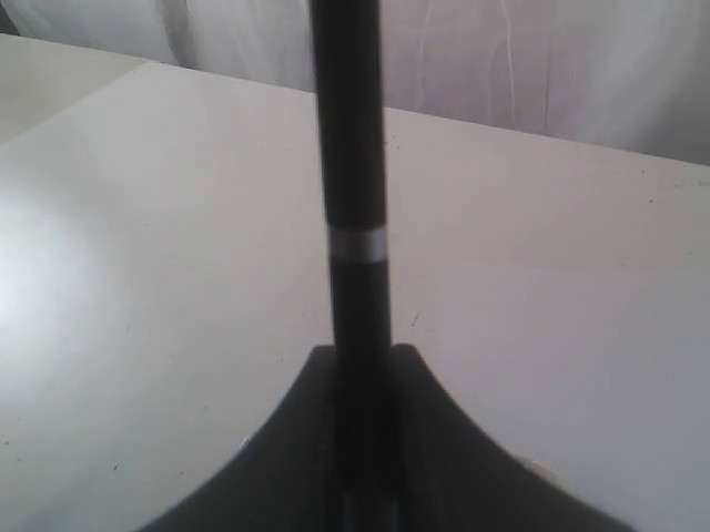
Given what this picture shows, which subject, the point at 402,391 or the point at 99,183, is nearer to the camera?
the point at 402,391

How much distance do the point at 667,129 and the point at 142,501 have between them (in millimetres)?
629

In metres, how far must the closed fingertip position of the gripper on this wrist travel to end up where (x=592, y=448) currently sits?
0.307

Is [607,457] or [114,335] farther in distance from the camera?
[114,335]

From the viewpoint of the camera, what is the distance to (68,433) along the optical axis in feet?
1.533

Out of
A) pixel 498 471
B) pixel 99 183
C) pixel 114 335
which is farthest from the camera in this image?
pixel 99 183

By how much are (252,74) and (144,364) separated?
73.2 centimetres

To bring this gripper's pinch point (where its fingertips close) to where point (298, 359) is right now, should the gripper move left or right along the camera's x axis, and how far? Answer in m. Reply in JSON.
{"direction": "left", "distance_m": 0.049}

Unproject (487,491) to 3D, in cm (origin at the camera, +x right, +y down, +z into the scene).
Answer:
(1.6, 3.0, 6.6)

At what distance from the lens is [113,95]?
3.336 feet

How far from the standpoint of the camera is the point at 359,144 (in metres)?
0.083

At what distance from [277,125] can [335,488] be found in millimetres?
730

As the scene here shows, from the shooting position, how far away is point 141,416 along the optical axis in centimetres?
46.4

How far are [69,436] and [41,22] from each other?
157.3cm

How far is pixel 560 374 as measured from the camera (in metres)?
0.407

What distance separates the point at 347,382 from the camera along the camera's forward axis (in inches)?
3.87

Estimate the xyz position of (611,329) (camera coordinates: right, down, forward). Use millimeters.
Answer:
(199, 67, 425)

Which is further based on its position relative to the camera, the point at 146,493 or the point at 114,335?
the point at 114,335

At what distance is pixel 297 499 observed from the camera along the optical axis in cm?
6.7

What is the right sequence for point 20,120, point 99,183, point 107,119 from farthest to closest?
point 20,120
point 107,119
point 99,183

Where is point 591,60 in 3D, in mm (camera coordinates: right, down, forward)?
(270, -207, 628)

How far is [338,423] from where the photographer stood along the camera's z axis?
0.103m

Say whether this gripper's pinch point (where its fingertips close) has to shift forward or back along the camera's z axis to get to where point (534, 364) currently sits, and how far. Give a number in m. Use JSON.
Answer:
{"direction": "forward", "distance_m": 0.298}

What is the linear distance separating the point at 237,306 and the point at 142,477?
171mm

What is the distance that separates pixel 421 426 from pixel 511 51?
0.690 m

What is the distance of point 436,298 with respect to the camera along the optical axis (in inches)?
19.20

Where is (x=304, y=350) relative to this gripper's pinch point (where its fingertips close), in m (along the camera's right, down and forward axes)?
(-0.045, 0.061, 0.357)
